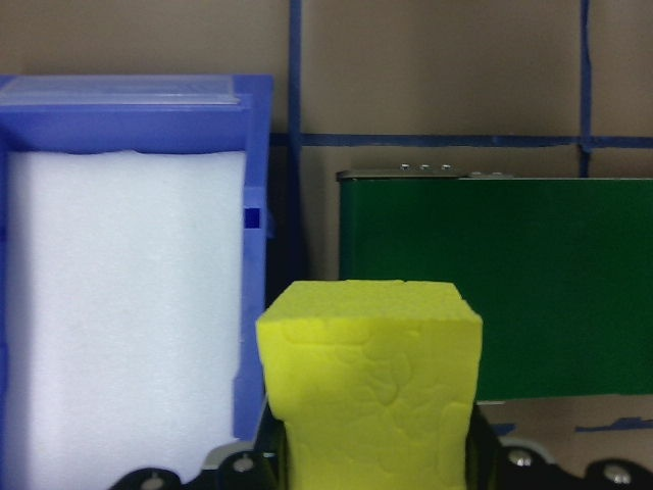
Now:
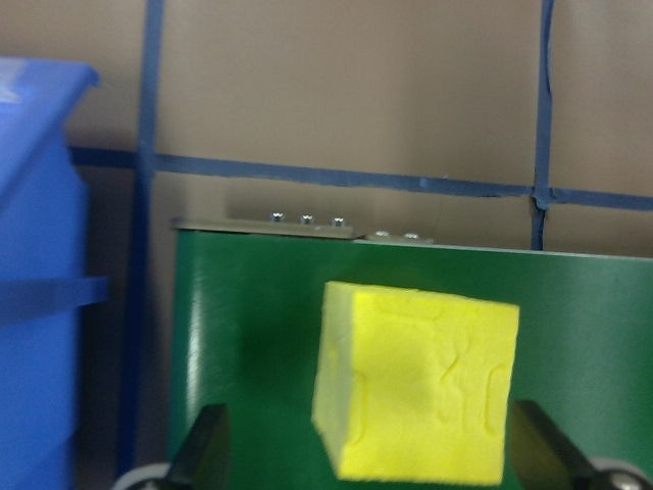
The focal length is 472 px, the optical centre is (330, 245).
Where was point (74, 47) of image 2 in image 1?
[142, 35]
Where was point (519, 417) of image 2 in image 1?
on the gripper
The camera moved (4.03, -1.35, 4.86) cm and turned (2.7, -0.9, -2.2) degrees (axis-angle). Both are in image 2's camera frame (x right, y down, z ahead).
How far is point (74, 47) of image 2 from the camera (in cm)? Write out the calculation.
Match in image 1: (142, 35)
Lens distortion: small
Corrected for the turn = (142, 35) rotated by (-2.7, 0.9, 2.2) degrees = (162, 56)
Shift in x = 162 - 74 = 88 px
Pixels from centre = 162 - 330 = -168 px
Depth = (focal length * move right - pixels from centre * move ahead) / shift = (472 * 4.03 - (-168) * 4.86) / 88 = (1902.16 - (-816.48)) / 88 = 2718.64 / 88 = 30.9 cm
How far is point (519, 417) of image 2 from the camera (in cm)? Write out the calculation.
Match in image 1: it moves with the camera, so can't triangulate
Estimated depth ≈ 13.5 cm
